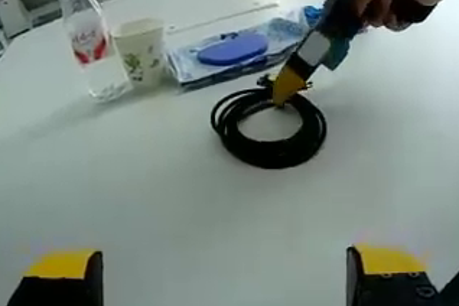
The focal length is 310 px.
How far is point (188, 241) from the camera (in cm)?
21.4
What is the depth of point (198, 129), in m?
0.321
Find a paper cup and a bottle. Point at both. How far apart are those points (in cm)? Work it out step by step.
Paper cup: at (139, 38), depth ≈ 36.0 cm
Bottle: at (85, 26), depth ≈ 33.6 cm
Gap across the image ≈ 6.6 cm
Depth gap = 36.0 − 33.6 = 2.4 cm
Straight-line distance = √(gap across the image² + depth gap²) = √(6.6² + 2.4²) = 7.0 cm
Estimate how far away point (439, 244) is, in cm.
16.7
